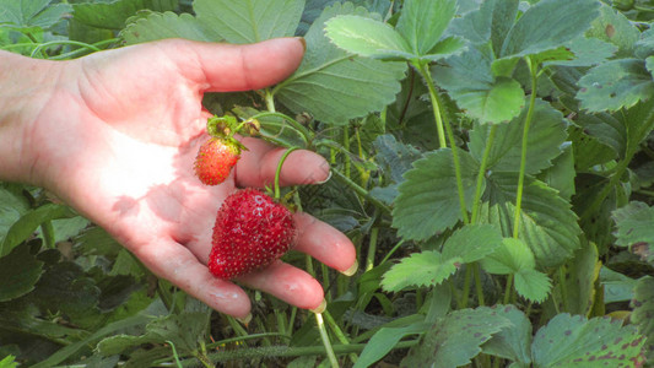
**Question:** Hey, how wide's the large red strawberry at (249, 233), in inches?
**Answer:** About 1.4 inches, judging by the image.

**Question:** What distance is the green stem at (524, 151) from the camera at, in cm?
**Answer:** It's roughly 43.0 centimetres from the lens.

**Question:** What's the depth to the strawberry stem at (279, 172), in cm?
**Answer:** 47.0 centimetres or so.

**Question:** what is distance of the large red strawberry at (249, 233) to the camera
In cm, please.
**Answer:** Its depth is about 46.4 centimetres.

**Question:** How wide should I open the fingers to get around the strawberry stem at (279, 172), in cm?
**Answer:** Close to 0.2 centimetres.

